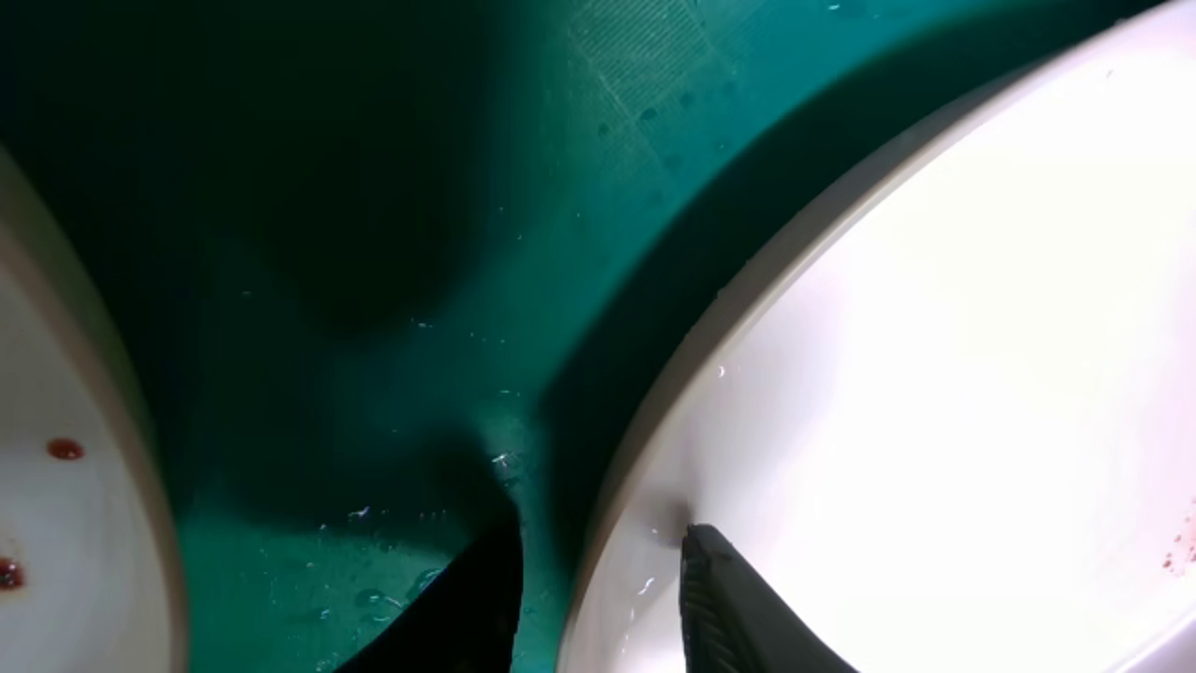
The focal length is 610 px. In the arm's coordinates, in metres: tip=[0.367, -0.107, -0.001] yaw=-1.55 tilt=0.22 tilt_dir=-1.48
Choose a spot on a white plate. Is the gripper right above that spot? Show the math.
White plate: at (935, 374)
Going straight down, the gripper lands at: (595, 553)
Error right in the picture ≈ 0.058 m
Error up in the picture ≈ 0.025 m
Picture right, in the arm's axes = (cos(yaw), sin(yaw)) = (cos(-1.55), sin(-1.55)) = (0.021, -1.000)
Picture up, in the arm's axes = (-sin(yaw), cos(yaw)) = (1.000, 0.021)
Move = error right * picture right + error up * picture up = 0.058 * (0.021, -1.000) + 0.025 * (1.000, 0.021) = (0.026, -0.057) m
New position = tip + move = (0.367, -0.107) + (0.026, -0.057) = (0.393, -0.164) m
Distance to move = sqrt(0.026^2 + (-0.057)^2) = 0.063 m
Lined up (within 0.02 m)? 0.063 >= 0.02, so no
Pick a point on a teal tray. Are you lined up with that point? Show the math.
Teal tray: at (374, 281)
Going straight down, the gripper lands at: (595, 553)
Error right in the picture ≈ -0.027 m
Error up in the picture ≈ 0.046 m
Picture right, in the arm's axes = (cos(yaw), sin(yaw)) = (cos(-1.55), sin(-1.55)) = (0.021, -1.000)
Picture up, in the arm's axes = (-sin(yaw), cos(yaw)) = (1.000, 0.021)
Move = error right * picture right + error up * picture up = -0.027 * (0.021, -1.000) + 0.046 * (1.000, 0.021) = (0.045, 0.028) m
New position = tip + move = (0.367, -0.107) + (0.045, 0.028) = (0.412, -0.079) m
Distance to move = sqrt(0.045^2 + 0.028^2) = 0.053 m
Lined up (within 0.02 m)? 0.053 >= 0.02, so no
